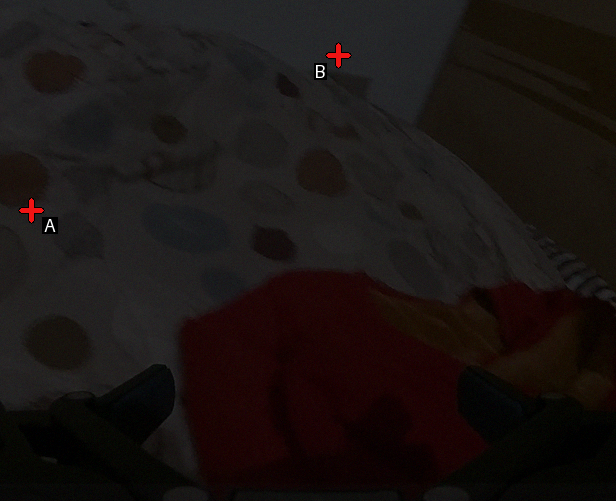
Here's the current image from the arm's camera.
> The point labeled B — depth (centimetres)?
Around 131.2 centimetres.
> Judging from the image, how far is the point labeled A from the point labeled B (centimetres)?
Around 123.9 centimetres.
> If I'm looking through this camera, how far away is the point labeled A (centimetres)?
Around 25.9 centimetres.
